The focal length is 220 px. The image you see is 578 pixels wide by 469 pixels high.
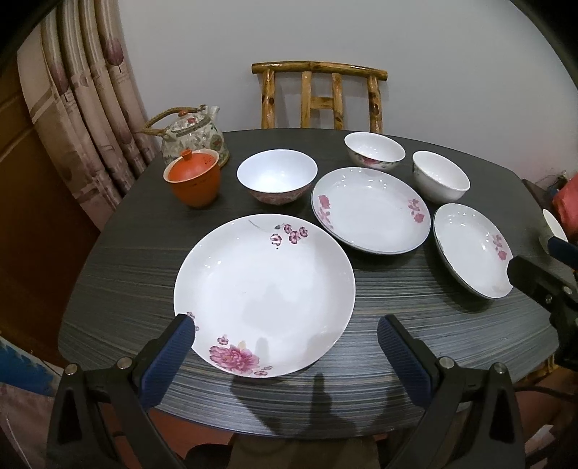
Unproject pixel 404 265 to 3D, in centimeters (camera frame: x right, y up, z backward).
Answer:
(14.8, -2.2, -24.7)

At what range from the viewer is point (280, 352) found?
189 millimetres

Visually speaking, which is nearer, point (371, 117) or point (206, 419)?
point (206, 419)

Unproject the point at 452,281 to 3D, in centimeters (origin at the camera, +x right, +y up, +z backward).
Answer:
(21.7, -4.4, -22.6)

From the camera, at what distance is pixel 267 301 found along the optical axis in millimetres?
225

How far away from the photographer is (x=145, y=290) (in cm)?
24.0

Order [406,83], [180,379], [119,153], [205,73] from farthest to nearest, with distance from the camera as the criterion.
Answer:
[119,153] > [205,73] > [406,83] > [180,379]

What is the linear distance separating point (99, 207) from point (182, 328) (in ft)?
2.75

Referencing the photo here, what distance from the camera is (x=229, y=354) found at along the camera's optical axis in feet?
0.60

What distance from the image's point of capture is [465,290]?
216mm

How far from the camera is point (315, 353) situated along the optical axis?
17.3 cm

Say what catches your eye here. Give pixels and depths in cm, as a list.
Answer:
- dark table (126,274): 25.6 cm
- plain bowl (440,176): 32.0 cm
- big plate (263,288): 23.4 cm
- back bowl (374,149): 36.3 cm
- red cup (193,178): 26.5 cm

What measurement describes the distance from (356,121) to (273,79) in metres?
0.31

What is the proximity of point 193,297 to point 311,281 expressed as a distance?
0.418 ft

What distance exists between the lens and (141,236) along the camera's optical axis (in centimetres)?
29.9

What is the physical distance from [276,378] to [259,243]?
0.505ft

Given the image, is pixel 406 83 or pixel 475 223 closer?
pixel 475 223

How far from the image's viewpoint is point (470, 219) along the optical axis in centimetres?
26.8
